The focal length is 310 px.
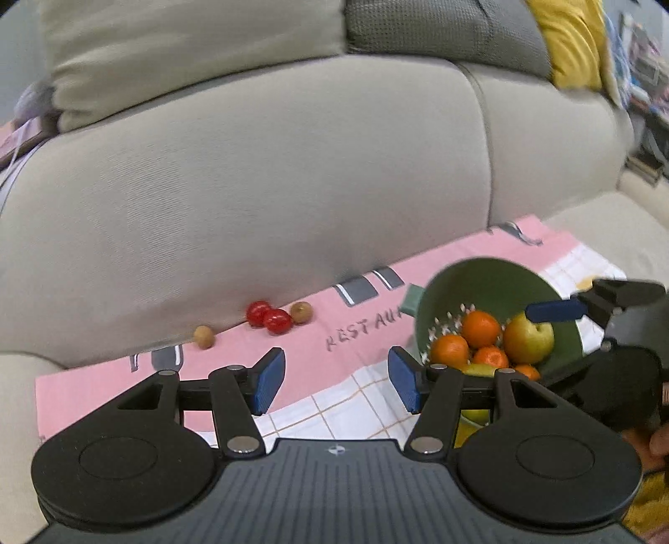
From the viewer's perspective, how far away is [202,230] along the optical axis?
1.064 ft

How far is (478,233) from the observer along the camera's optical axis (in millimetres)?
475

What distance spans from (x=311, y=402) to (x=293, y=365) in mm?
48

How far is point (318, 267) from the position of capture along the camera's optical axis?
0.395 metres

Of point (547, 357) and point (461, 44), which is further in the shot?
point (461, 44)

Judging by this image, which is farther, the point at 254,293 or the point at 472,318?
the point at 254,293

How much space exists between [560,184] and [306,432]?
66.6 cm

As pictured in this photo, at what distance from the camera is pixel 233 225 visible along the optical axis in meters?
0.336

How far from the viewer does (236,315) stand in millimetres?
381

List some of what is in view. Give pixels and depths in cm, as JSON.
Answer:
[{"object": "pink-bordered checked cloth", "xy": [356, 402], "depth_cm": 29.1}]

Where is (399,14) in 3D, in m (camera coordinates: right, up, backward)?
(0.090, 0.383, -0.331)

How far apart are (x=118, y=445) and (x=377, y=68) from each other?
452mm

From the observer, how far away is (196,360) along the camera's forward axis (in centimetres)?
34.2

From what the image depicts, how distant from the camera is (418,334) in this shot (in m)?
0.283

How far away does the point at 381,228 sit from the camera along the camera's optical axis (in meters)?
0.408

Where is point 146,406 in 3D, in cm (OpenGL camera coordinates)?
(-5.8, -3.9, -7.6)

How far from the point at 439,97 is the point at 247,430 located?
463mm

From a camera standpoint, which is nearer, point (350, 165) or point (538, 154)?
point (350, 165)
